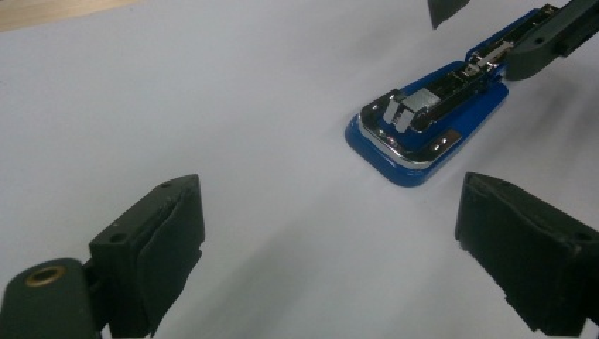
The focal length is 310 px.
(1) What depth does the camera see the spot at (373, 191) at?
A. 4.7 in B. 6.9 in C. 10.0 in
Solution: B
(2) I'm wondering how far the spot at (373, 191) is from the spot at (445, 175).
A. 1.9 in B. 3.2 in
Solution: A
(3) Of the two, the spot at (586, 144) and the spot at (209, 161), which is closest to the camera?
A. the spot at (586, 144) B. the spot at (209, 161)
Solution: B
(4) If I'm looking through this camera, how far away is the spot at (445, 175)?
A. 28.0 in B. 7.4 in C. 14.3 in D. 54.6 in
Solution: B
